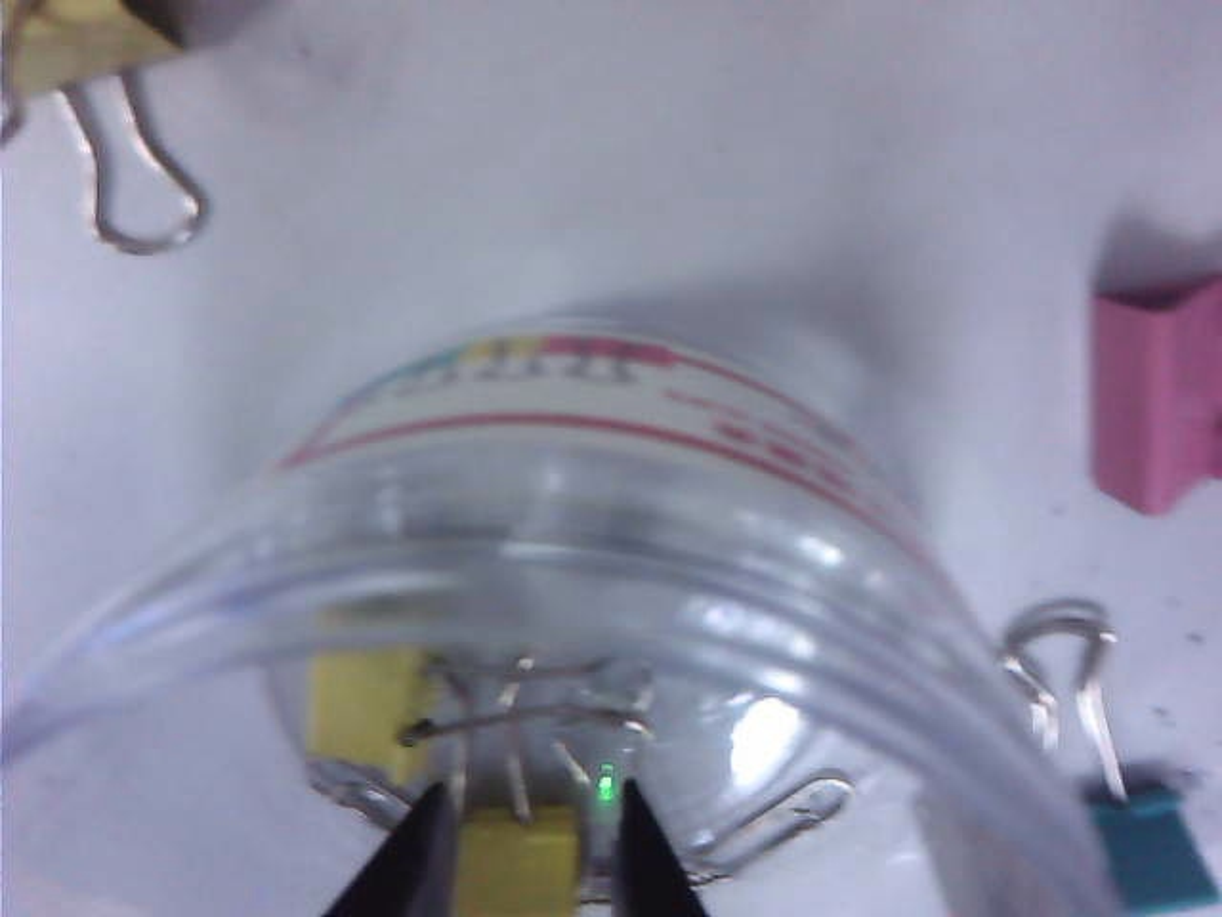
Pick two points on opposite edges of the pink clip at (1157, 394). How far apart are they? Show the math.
Real span ≈ 2.7 cm
Endpoints: (1157, 285), (1157, 514)
Apparent span = 514 − 285 = 229 px
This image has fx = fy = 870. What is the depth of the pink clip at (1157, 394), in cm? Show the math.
Distance from the camera = focal length × real span / apparent span = 870 × 2.7 / 229 = 10.3 cm
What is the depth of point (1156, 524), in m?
0.116
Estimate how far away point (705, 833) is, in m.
0.140
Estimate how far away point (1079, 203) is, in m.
0.102
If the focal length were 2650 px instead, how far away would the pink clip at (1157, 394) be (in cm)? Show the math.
Distance from the camera = focal length × real span / apparent span = 2650 × 2.7 / 229 = 31.2 cm
